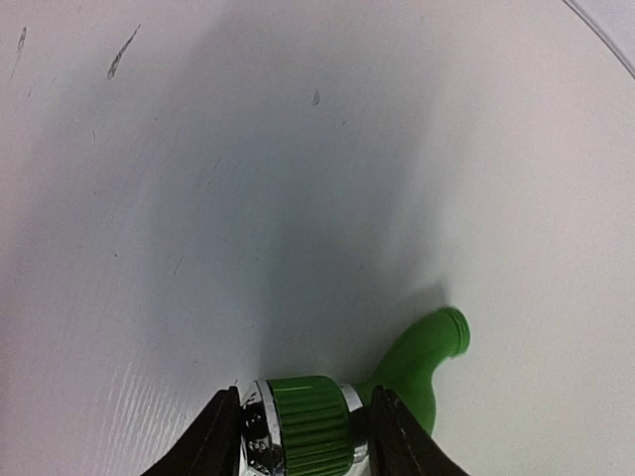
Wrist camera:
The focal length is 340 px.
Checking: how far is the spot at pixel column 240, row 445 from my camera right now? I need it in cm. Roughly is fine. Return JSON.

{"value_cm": 8}

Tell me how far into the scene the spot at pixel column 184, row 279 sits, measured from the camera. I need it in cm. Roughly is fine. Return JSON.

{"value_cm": 11}

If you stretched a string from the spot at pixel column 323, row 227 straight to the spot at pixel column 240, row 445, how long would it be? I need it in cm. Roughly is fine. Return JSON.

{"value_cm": 8}

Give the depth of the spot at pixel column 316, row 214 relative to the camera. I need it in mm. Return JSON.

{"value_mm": 120}

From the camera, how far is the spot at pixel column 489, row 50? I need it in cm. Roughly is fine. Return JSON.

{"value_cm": 14}

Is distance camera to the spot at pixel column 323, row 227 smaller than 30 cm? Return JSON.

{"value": true}

